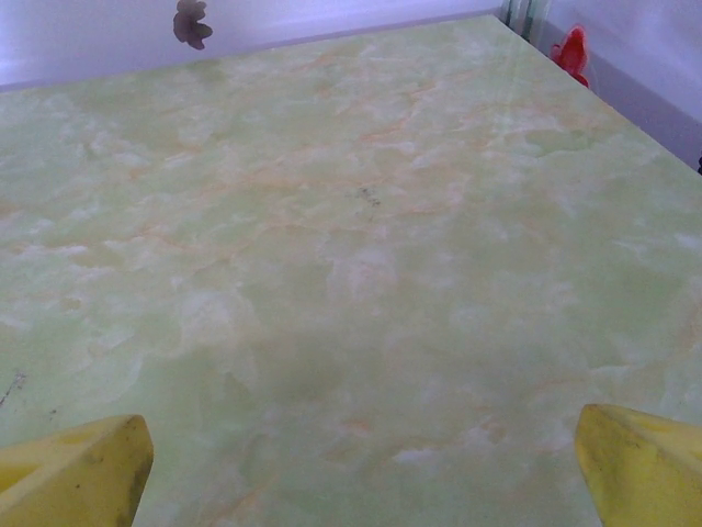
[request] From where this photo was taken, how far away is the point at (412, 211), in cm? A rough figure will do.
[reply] 23
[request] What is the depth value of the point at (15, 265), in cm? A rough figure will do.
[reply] 22
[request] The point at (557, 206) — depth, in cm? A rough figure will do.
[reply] 23
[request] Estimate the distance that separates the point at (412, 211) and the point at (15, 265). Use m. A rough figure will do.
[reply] 0.21
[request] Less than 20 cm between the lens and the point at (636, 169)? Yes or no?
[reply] no
